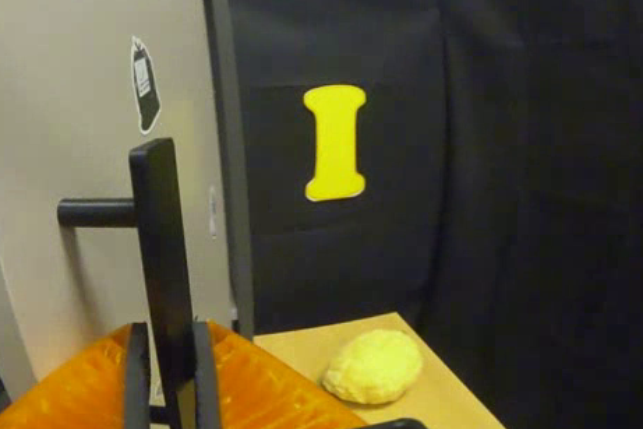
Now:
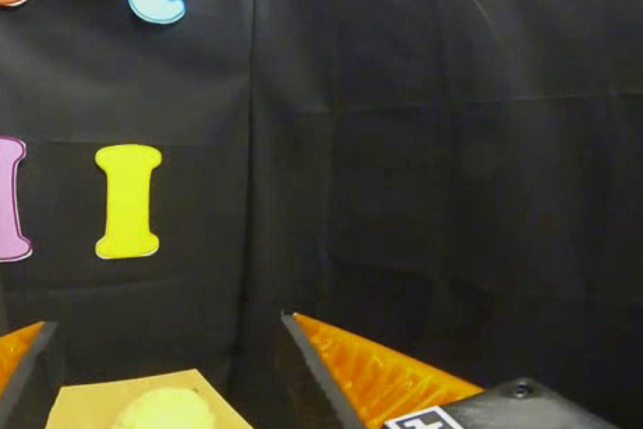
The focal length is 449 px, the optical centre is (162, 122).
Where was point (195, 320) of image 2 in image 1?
[400, 260]
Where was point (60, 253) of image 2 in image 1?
[272, 197]
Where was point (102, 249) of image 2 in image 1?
[312, 191]
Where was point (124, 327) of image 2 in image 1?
[330, 270]
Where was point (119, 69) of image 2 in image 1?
[316, 12]
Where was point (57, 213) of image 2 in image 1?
[270, 157]
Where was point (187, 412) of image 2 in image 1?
[397, 355]
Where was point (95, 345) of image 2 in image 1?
[301, 289]
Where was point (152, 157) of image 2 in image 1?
[357, 96]
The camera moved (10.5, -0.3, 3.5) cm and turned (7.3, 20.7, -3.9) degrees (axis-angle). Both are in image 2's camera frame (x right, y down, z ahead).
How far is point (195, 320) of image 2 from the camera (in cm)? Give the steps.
In image 1: (400, 260)
Lens distortion: too large to triangulate
Depth ≈ 107.4 cm
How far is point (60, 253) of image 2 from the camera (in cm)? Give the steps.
In image 1: (272, 197)
Lens distortion: too large to triangulate
Depth ≈ 97.0 cm
